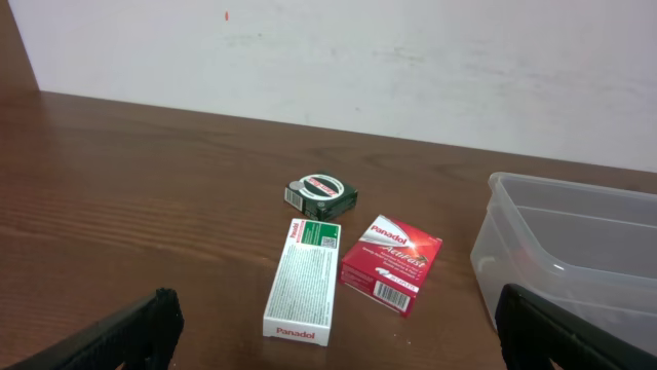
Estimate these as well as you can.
Euclidean distance to the gripper's fingertips: which is smaller, that of the red Panadol box @ (388, 260) or that of the container @ (567, 243)? Name the object. Answer in JSON.
=> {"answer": "red Panadol box"}
To line up with the small dark green box @ (320, 195), does the gripper go right or left? Answer in JSON.
=> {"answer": "left"}
With respect to the picture, does the small dark green box @ (320, 195) head down or up to reach the red Panadol box @ (388, 260)? Answer in JSON.
=> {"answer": "down"}
